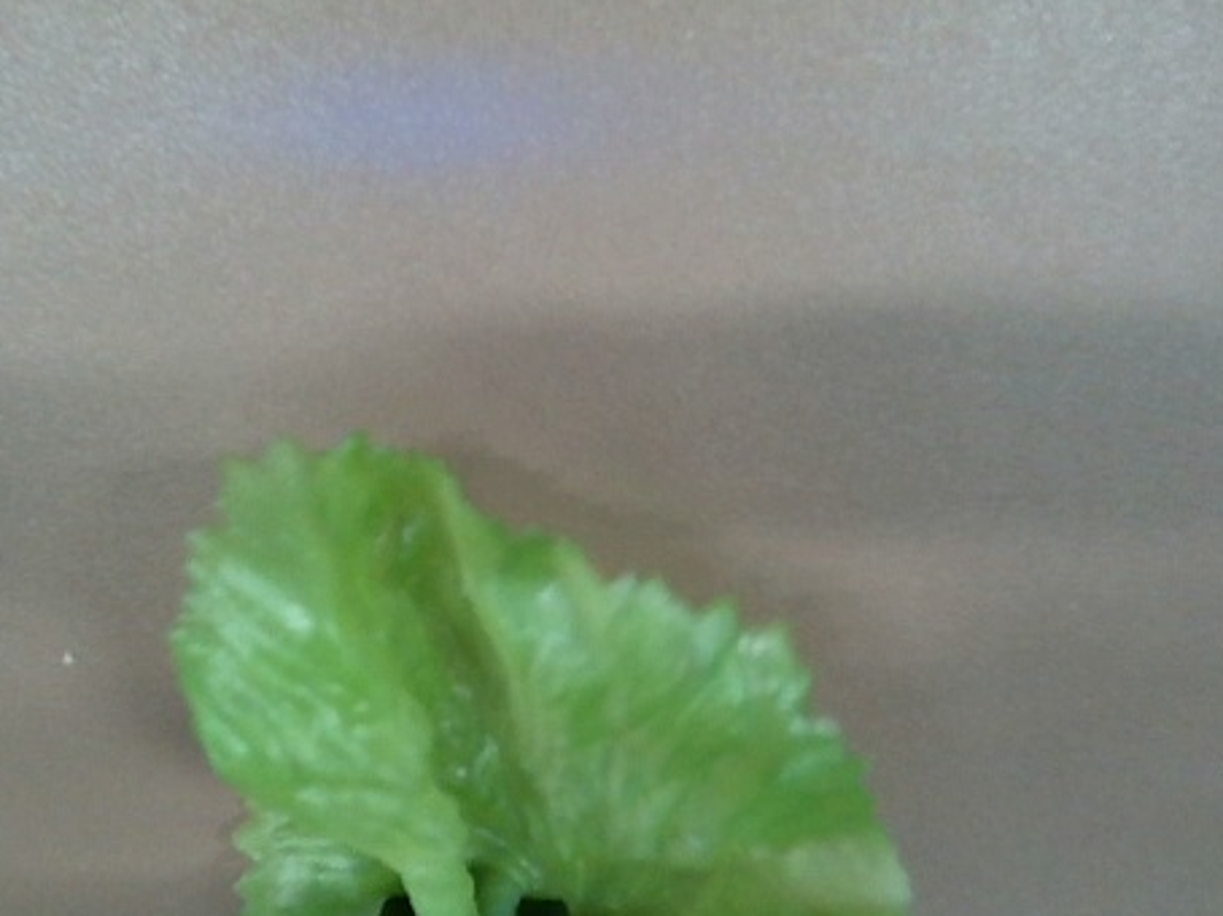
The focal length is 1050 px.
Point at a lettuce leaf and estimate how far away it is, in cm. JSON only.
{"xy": [518, 739], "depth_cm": 14.3}
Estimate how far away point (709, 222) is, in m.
0.14
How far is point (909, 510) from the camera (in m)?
0.15
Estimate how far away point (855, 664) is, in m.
0.15
